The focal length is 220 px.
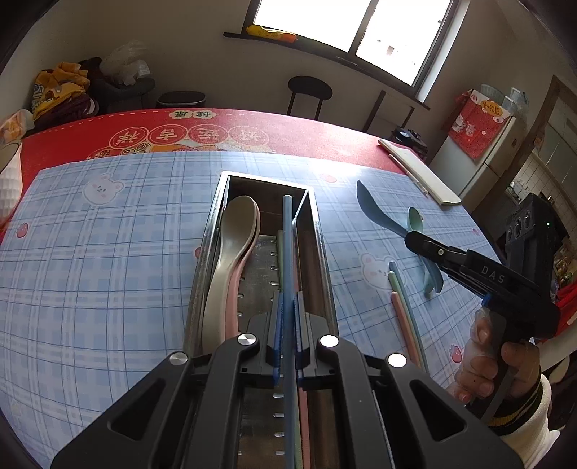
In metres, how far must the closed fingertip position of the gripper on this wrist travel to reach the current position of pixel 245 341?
0.06

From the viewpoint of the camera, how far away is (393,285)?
226 mm

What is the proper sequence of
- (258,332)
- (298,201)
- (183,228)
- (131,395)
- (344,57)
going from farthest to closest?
(344,57), (298,201), (183,228), (258,332), (131,395)

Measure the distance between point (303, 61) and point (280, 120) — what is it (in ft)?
2.73

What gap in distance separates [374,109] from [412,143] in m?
0.37

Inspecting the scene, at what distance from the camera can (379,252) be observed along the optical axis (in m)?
0.26

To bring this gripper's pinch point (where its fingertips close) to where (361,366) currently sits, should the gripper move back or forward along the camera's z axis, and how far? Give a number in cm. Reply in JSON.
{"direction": "back", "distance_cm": 7.0}

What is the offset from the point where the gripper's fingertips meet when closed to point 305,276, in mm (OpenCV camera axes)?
(16, -4, 56)

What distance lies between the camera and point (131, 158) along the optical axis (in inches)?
9.60

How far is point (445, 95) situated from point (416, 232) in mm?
1965

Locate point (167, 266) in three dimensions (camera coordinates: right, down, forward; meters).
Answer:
(-0.103, 0.023, 0.172)

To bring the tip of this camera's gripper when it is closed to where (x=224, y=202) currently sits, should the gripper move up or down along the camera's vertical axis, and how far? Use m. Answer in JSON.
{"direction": "up", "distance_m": 0.070}

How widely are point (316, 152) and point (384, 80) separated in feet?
4.18

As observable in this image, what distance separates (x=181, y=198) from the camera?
0.739 feet

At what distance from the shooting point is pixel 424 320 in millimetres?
210

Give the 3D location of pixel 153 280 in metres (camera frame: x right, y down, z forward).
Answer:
(-0.112, 0.034, 0.160)

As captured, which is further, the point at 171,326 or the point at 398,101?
the point at 398,101

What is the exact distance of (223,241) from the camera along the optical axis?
184 mm

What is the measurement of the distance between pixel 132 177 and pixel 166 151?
0.239ft

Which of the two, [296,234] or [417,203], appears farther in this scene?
[417,203]

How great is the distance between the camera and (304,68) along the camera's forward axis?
937mm

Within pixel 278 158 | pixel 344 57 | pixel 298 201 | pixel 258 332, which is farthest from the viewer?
pixel 344 57

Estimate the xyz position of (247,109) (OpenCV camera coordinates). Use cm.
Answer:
(-21.6, -71.2, 105.7)

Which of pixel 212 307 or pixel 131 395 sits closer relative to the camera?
pixel 131 395

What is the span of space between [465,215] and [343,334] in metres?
0.55

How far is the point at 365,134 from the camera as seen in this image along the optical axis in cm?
57.4

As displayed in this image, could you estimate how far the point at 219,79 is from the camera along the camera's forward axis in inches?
34.38
